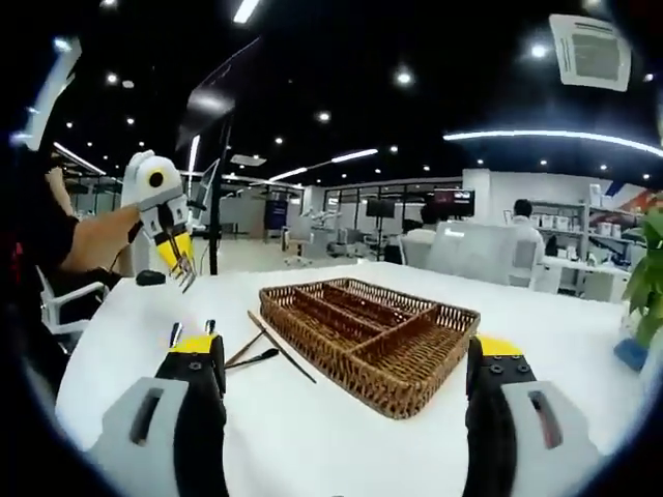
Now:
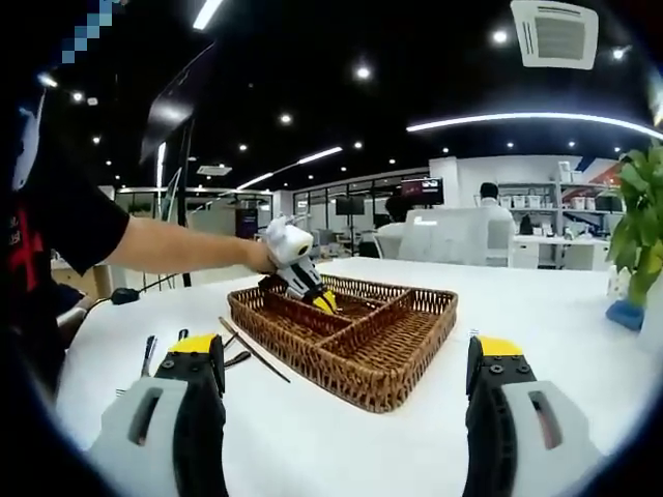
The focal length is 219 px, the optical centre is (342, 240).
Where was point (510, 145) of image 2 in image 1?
[543, 162]
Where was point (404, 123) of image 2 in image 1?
[441, 131]
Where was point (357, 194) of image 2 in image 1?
[389, 197]
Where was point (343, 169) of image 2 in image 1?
[377, 171]
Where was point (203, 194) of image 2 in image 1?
[235, 181]
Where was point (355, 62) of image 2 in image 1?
[396, 67]
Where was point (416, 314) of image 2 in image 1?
[439, 328]
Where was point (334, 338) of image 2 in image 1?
[364, 345]
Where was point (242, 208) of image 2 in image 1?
[273, 200]
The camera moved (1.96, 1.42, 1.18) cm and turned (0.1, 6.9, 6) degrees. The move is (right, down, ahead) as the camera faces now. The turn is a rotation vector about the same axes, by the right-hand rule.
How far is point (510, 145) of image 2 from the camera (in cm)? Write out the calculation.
In image 1: (543, 162)
Lens distortion: too large to triangulate
Estimated depth: about 337.7 cm
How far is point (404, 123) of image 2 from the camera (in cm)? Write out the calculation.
In image 1: (441, 131)
Lens distortion: too large to triangulate
Estimated depth: about 353.0 cm
